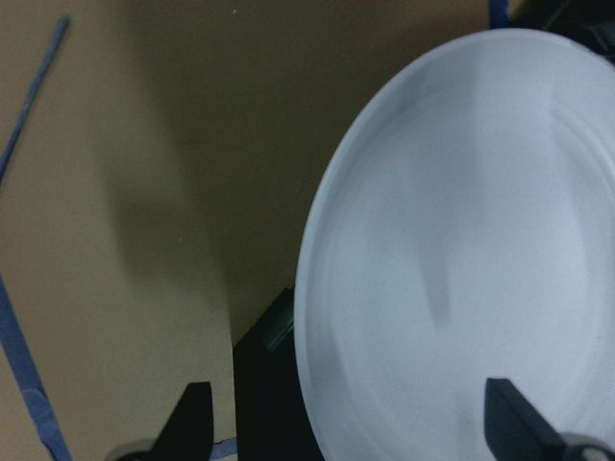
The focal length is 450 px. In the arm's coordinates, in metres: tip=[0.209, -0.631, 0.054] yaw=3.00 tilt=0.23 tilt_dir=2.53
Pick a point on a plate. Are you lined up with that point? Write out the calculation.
Plate: at (457, 261)
Spot straight below the gripper: (340, 383)
Gap right in the image ≈ 0.063 m
Gap up in the image ≈ 0.033 m
Image right, in the arm's axes = (cos(yaw), sin(yaw)) = (cos(3.00), sin(3.00)) = (-0.990, 0.141)
Image up, in the arm's axes = (-sin(yaw), cos(yaw)) = (-0.141, -0.990)
Move = gap right × image right + gap up × image up = 0.063 × (-0.990, 0.141) + 0.033 × (-0.141, -0.990) = (-0.067, -0.024) m
New position = tip + move = (0.209, -0.631) + (-0.067, -0.024) = (0.142, -0.655) m
Length of the move = √((-0.067)² + (-0.024)²) = 0.071 m
Lined up (within 0.02 m)? 0.071 ≥ 0.02, so no
